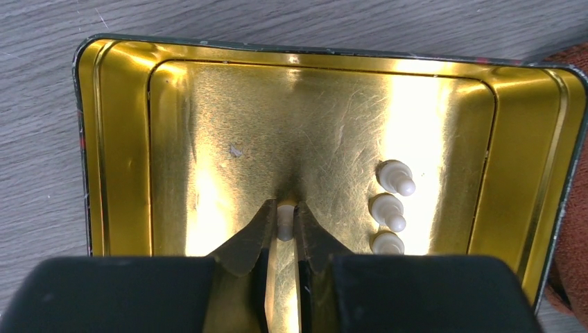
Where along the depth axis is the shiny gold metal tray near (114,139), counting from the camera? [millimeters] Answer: About 124 millimetres
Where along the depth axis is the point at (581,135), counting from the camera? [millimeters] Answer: About 93 millimetres
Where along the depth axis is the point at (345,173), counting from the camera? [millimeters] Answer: About 152 millimetres
